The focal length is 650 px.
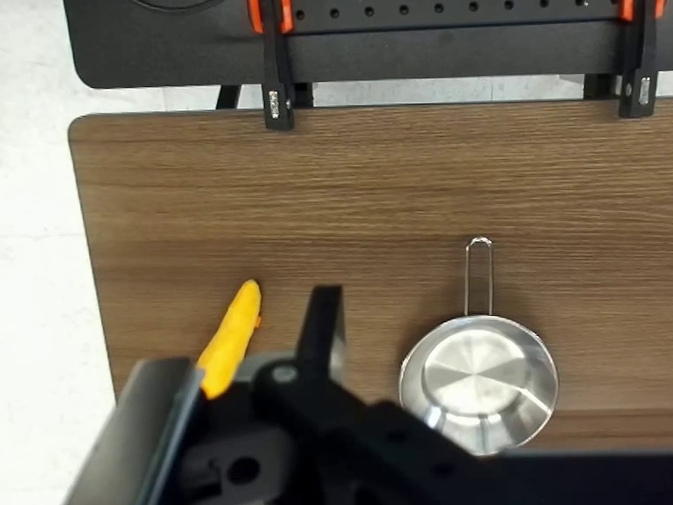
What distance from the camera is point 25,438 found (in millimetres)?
1524

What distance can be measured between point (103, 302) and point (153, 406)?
0.518 m

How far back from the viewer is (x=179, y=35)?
491 mm

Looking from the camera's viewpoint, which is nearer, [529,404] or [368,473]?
[368,473]

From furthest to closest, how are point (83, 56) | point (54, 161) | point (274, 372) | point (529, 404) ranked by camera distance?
point (54, 161) > point (529, 404) > point (83, 56) > point (274, 372)

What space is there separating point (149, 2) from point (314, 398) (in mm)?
450

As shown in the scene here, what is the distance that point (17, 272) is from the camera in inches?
54.35

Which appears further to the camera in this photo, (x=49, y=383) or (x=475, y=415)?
(x=49, y=383)

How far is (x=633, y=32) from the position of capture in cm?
43.1

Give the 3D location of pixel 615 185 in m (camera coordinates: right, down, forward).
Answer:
(0.223, -0.054, 0.493)

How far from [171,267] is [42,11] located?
32.84 inches

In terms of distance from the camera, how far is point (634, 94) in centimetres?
44.1

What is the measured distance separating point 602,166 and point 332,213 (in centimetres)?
22.0

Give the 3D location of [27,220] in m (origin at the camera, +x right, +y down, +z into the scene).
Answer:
(-0.593, -0.064, 1.333)

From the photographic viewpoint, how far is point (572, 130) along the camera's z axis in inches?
18.95

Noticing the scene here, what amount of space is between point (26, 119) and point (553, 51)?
108.2 centimetres

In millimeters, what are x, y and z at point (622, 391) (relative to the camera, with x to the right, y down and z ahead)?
(259, 127, 563)

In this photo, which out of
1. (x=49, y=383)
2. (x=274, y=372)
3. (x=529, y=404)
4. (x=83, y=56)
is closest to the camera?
(x=274, y=372)

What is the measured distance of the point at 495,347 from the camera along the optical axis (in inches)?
21.72

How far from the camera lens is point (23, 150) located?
4.199 feet

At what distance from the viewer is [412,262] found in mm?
541

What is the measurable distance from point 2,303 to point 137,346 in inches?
37.26

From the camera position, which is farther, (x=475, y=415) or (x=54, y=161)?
(x=54, y=161)
